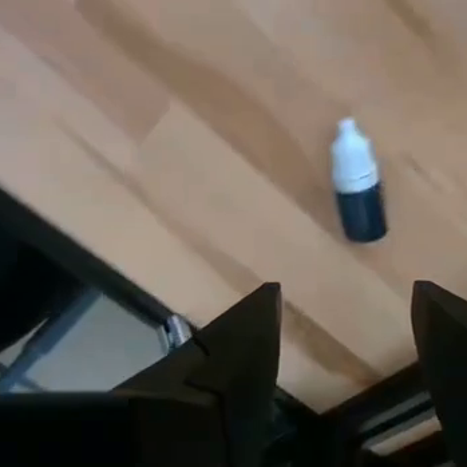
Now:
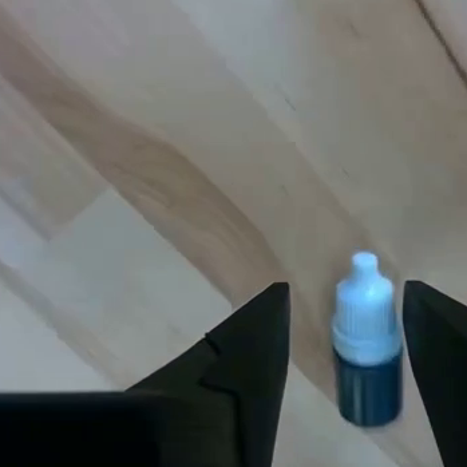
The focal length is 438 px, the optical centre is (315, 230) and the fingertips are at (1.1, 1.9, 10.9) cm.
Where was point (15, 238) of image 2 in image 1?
[120, 147]
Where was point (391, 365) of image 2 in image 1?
[374, 191]
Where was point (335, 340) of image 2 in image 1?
[329, 181]
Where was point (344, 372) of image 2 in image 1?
[344, 201]
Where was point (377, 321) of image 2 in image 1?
[360, 163]
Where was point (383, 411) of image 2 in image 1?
[376, 227]
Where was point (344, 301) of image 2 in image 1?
[336, 154]
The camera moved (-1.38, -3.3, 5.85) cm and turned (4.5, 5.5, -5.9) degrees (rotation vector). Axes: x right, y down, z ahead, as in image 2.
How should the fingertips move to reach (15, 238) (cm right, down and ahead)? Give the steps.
In image 1: (120, 147)
Lens distortion: small
Corrected for the turn = (120, 147) rotated by (-4.5, -5.5, 5.9) degrees = (79, 157)
Parallax in y = 157 - 238 = -81 px
Pixels from centre = 157 - 230 = -73 px
Depth = (focal length × move down - pixels from centre × move ahead) / parallax = (438 × (-3.3) - (-73) × 5.85) / (-81) = (-1445.4 - (-427.05)) / (-81) = -1018.35 / (-81) = 12.6 cm
Right of the camera = (x - centre x) × depth / focal length = (15 - 315) × 12.6 / 438 = -8.6 cm
Down from the camera = (y - centre y) × depth / focal length = (238 - 230) × 12.6 / 438 = 0.2 cm
From the fingertips = (right, down, depth) - fingertips = (-8.6, 0.2, 12.6) - (1.1, 1.9, 10.9) = (-9.7, -1.7, 1.7) cm
Between the fingers? no
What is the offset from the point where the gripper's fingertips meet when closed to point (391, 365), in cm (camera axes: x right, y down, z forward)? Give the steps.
In image 1: (374, 191)
Lens distortion: small
Corrected for the turn = (374, 191) rotated by (-4.5, -5.5, 5.9) degrees = (333, 230)
Parallax in y = 230 - 365 = -135 px
Pixels from centre = 230 - 230 = 0 px
Depth = (focal length × move down - pixels from centre × move ahead) / parallax = (438 × (-3.3) - 0 × 5.85) / (-135) = (-1445.4 - 0) / (-135) = -1445.4 / (-135) = 10.7 cm
Right of the camera = (x - centre x) × depth / focal length = (391 - 315) × 10.7 / 438 = 1.9 cm
Down from the camera = (y - centre y) × depth / focal length = (365 - 230) × 10.7 / 438 = 3.3 cm
From the fingertips = (right, down, depth) - fingertips = (1.9, 3.3, 10.7) - (1.1, 1.9, 10.9) = (0.8, 1.4, -0.2) cm
Between the fingers? maybe
